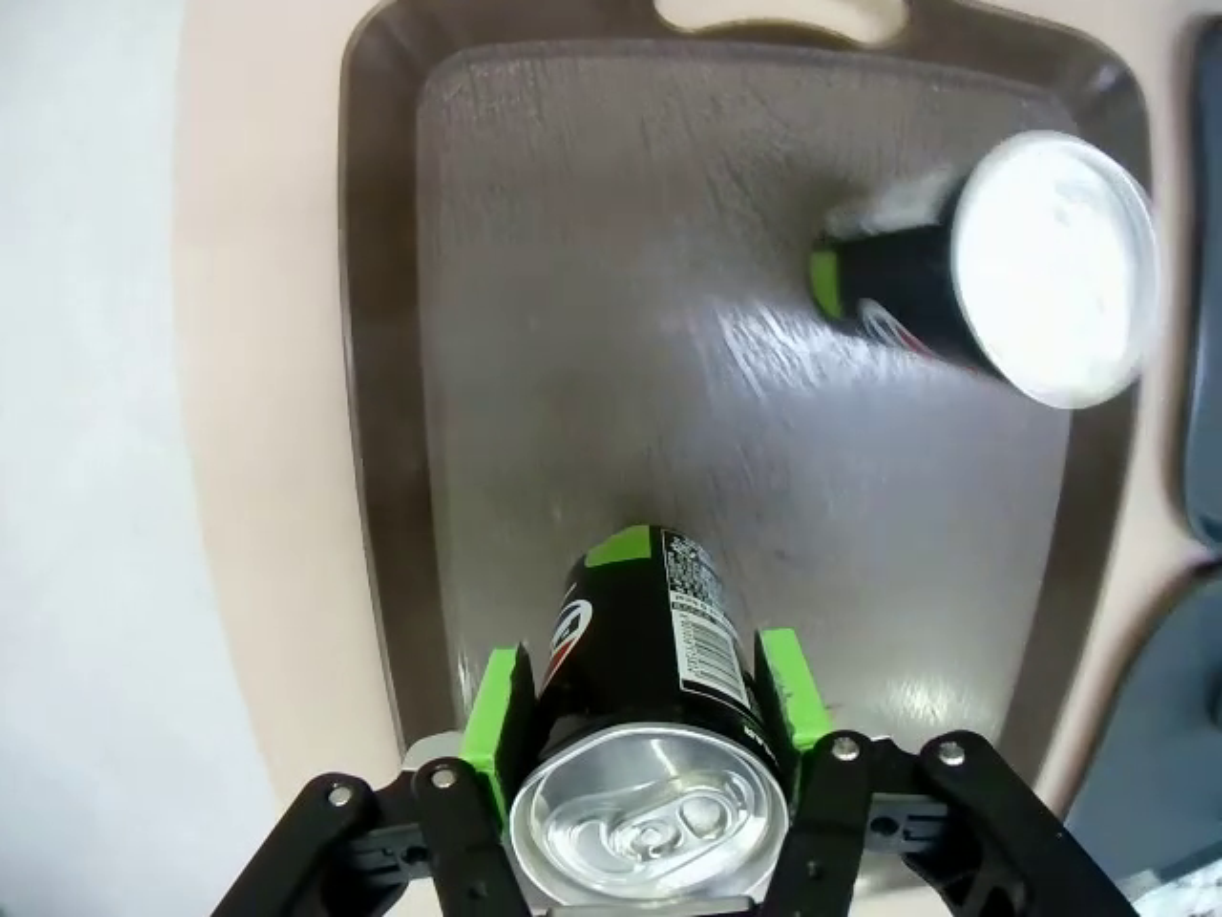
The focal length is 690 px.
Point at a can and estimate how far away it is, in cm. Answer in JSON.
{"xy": [652, 801], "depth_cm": 10.5}
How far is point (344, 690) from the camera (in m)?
0.282
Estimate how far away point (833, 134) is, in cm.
21.0
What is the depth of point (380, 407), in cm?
23.1
